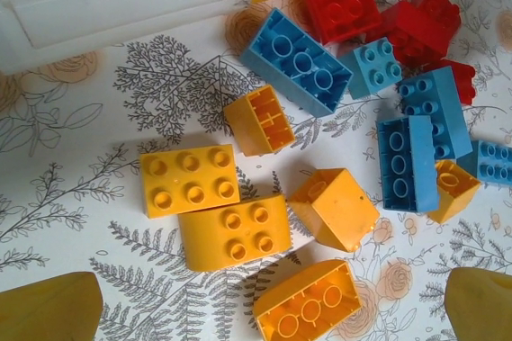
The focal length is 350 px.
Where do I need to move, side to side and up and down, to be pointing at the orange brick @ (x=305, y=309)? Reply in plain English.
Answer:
In the plane at right angles to the fingers, the tool must move to align with the orange brick @ (x=305, y=309) by 20 mm to the right and 97 mm down.
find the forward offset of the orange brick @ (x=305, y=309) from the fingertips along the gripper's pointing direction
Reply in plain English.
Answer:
The orange brick @ (x=305, y=309) lies ahead of the gripper tips, along the gripper axis, by 75 mm.
